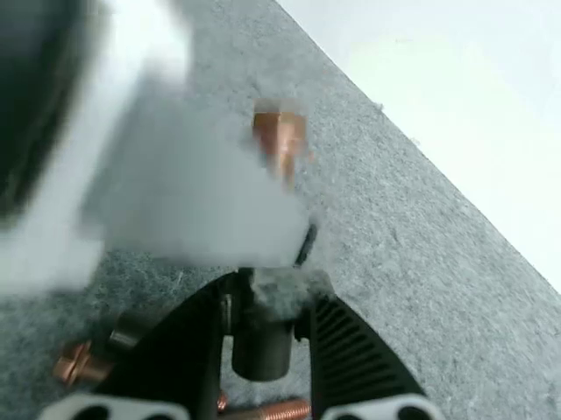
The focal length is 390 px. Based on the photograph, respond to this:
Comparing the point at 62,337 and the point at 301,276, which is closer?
the point at 301,276

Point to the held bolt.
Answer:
(279, 137)

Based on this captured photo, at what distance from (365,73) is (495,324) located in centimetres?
30.8

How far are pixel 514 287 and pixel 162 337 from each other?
36.9 centimetres

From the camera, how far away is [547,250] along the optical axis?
1.315 ft

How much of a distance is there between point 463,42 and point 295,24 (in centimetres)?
22.1

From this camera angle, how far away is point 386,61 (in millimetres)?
455

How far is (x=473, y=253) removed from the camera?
0.372 meters

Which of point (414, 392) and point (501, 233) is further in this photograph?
point (501, 233)

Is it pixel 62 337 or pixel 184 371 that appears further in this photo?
pixel 62 337

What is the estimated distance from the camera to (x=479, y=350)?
0.942 ft

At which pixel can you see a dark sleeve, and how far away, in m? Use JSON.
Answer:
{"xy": [260, 340], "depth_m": 0.114}

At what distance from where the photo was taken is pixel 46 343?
0.527 feet

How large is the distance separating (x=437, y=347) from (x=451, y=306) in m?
0.048

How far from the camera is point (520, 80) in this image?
15.07 inches

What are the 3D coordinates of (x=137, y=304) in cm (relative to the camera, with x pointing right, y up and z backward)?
(-7.3, -4.5, -18.8)

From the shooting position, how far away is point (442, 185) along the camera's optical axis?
1.411 feet

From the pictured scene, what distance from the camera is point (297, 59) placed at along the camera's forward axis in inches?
18.07

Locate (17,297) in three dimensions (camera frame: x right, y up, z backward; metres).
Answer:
(-0.114, -0.037, -0.166)
